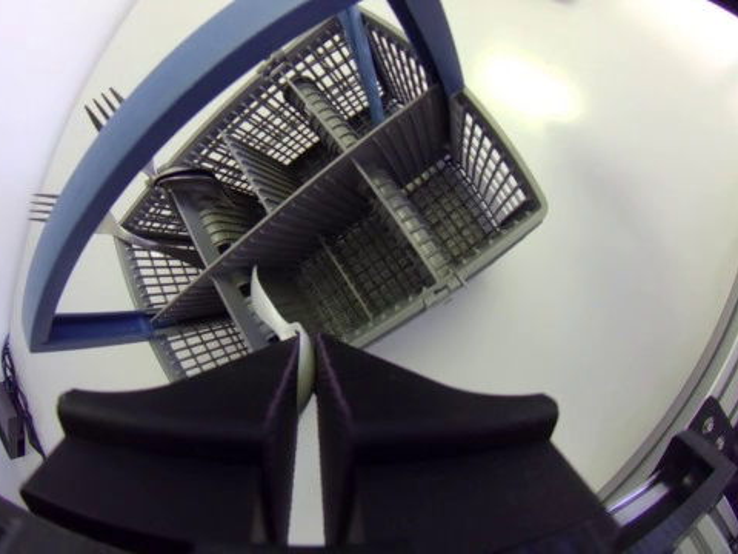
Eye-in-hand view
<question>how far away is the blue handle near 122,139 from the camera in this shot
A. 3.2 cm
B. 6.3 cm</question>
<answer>B</answer>
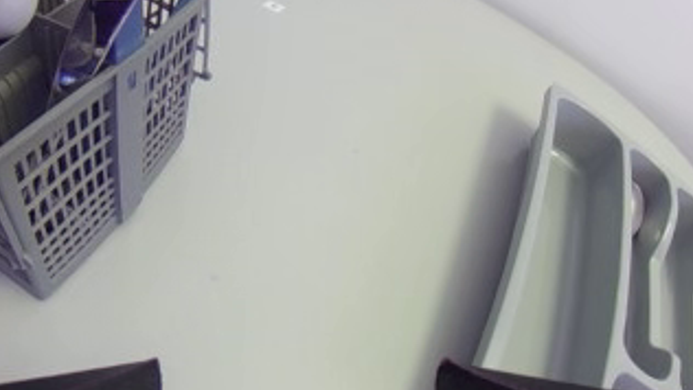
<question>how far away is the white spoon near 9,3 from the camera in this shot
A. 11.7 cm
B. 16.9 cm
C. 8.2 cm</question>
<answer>B</answer>
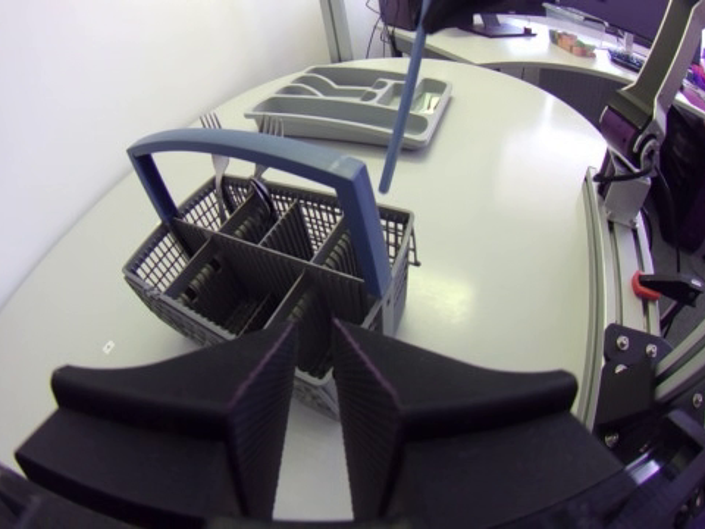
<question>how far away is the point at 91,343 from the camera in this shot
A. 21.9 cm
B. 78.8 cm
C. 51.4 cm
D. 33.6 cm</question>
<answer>D</answer>
